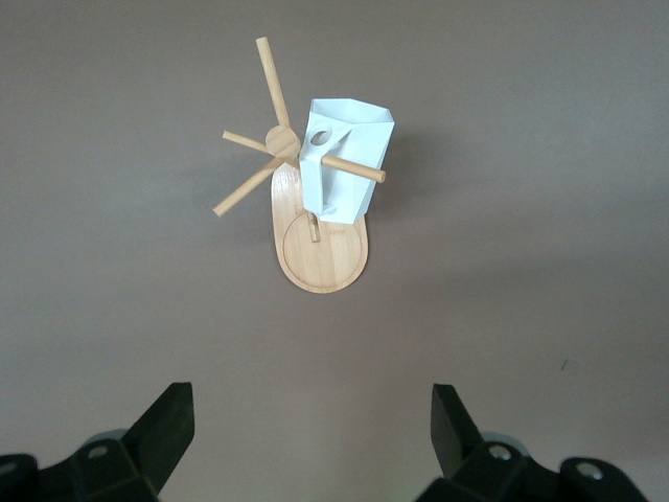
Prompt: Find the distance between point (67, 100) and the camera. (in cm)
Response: 59.9 cm.

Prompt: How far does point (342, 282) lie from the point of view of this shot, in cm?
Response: 61.8 cm.

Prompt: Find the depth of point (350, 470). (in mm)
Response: 672 mm.

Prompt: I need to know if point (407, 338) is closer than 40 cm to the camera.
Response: No.

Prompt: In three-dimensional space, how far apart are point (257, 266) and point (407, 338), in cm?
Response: 25.9 cm.

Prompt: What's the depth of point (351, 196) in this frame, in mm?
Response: 392 mm.

